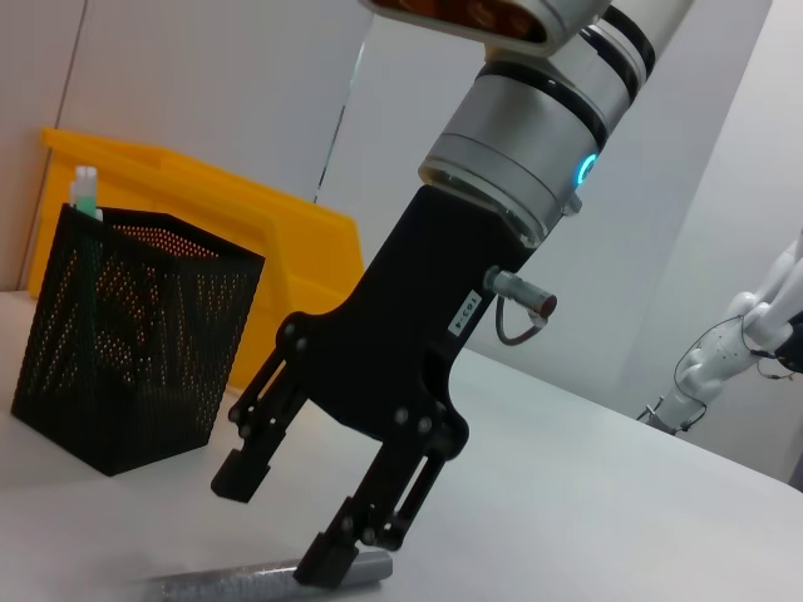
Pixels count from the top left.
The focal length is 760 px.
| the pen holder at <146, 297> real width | 9.7 cm. |
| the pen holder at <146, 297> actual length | 13.9 cm. |
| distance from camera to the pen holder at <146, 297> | 34.4 cm. |
